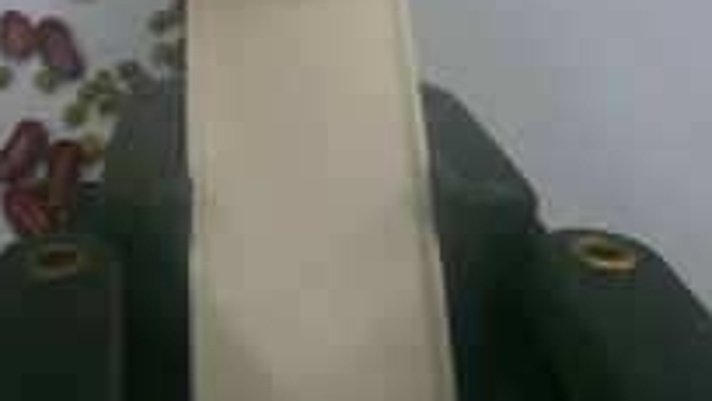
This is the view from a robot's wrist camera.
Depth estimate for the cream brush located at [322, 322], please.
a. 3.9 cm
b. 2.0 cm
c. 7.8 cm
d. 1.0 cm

c

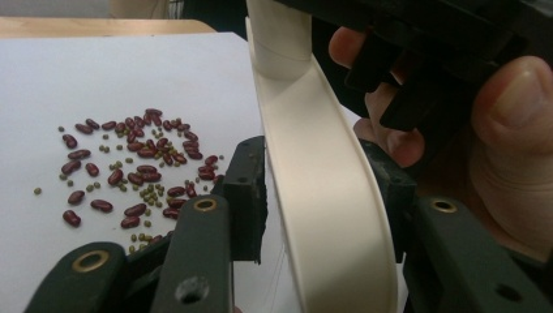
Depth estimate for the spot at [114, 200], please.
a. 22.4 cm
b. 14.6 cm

a

